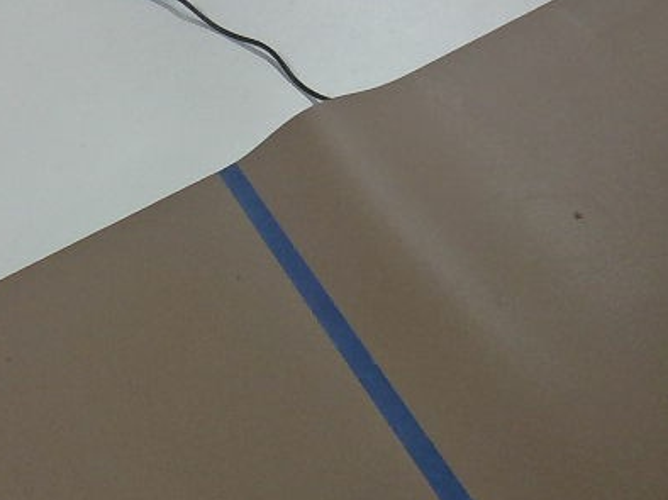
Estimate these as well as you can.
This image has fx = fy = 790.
[request] Distance of pixel (429,256) from the lens? [inches]
[reply] 13.9 in
[request] Distance of pixel (177,380) from the lens? [inches]
[reply] 13.0 in
[request] Distance of pixel (502,90) from the lens? [inches]
[reply] 15.9 in
[request] Distance of pixel (328,195) from the lens? [inches]
[reply] 14.8 in
[request] Distance of pixel (277,26) from the lens? [inches]
[reply] 23.4 in
[request] Distance of pixel (517,97) from the lens? [inches]
[reply] 15.8 in
